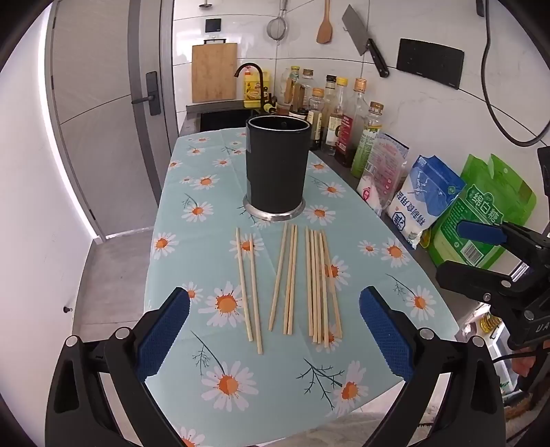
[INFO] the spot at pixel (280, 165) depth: 12.4in.
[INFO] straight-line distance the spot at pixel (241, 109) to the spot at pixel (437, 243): 45.3in.
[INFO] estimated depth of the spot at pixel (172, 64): 31.8in.
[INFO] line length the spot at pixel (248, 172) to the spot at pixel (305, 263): 7.1in.
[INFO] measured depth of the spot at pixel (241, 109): 41.9in.
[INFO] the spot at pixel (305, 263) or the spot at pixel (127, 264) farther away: The spot at pixel (127, 264).
